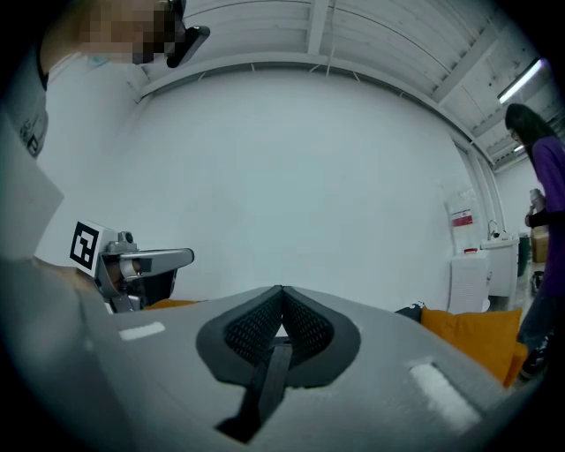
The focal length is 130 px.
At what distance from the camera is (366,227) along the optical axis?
58.5 centimetres

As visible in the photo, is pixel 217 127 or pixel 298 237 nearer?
pixel 298 237

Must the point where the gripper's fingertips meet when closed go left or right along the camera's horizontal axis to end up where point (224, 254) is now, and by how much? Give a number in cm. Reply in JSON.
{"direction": "left", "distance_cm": 24.7}

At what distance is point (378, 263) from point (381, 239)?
0.393 ft

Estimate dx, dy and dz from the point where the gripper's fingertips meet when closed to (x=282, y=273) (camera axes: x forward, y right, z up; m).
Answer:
(0.431, 0.003, -0.156)

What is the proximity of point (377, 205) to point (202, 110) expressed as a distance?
132.0 centimetres

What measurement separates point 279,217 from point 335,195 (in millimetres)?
291

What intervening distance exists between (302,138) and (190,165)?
65.4 centimetres

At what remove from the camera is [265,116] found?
710 millimetres

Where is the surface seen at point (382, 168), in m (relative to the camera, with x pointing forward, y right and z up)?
(0.657, 0.599, 0.331)

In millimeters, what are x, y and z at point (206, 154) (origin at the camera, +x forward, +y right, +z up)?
(644, -433, 387)

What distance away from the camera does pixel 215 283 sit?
1.690 ft

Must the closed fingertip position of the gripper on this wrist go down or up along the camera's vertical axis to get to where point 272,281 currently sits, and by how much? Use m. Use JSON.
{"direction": "down", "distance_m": 0.189}

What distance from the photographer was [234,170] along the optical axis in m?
0.63

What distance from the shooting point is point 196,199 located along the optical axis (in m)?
0.59

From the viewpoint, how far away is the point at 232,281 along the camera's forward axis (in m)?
0.52

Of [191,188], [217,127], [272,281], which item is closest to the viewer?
[272,281]

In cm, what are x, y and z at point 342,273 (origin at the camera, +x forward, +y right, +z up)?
(54.0, 26.1, -22.1)

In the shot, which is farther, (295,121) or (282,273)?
(295,121)

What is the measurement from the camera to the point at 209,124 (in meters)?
0.69

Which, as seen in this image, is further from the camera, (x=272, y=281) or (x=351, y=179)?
(x=351, y=179)

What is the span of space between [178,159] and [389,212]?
124.5cm

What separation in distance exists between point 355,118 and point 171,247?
1381 millimetres

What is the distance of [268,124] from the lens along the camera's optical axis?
2.284 feet

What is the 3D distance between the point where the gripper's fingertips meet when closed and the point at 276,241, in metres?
0.46

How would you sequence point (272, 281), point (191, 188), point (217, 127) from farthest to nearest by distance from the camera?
point (217, 127), point (191, 188), point (272, 281)

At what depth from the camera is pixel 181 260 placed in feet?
0.52
